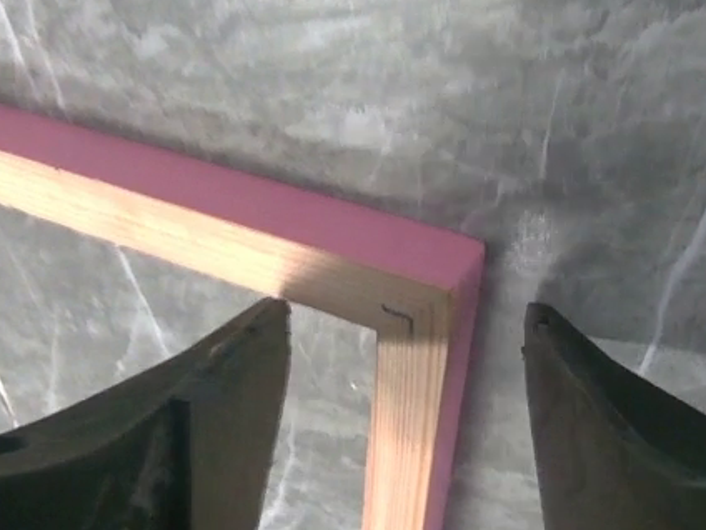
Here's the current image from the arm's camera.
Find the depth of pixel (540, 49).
I'd estimate 12.3 centimeters.
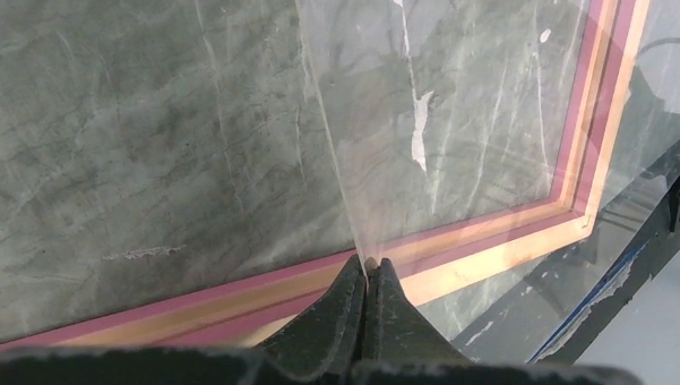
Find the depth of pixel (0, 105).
I'd estimate 11.3 centimeters.
